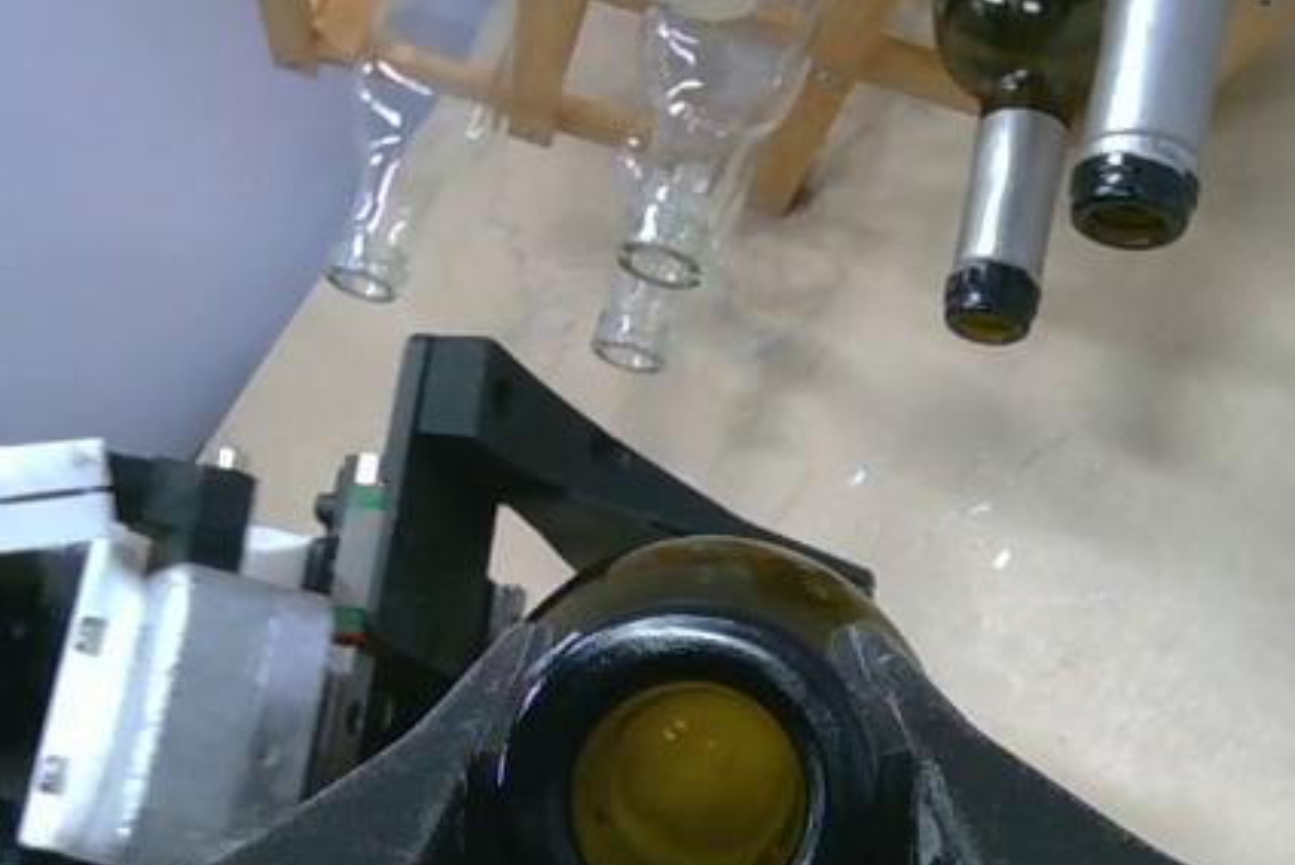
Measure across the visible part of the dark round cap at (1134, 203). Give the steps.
Real span ≈ 2.7 cm
Edges: (1073, 183), (1189, 222)
Apparent span = √((1189 − 1073)² + (222 − 183)²) = 122 px
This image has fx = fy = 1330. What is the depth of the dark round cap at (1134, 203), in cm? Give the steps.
Distance = focal length × real span ÷ apparent span = 1330 × 2.7 ÷ 122 = 29.4 cm
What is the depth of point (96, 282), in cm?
75.7
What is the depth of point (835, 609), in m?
0.133
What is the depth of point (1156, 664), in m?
0.418
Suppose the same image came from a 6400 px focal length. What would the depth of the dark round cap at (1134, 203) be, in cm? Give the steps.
Distance = focal length × real span ÷ apparent span = 6400 × 2.7 ÷ 122 = 141.6 cm
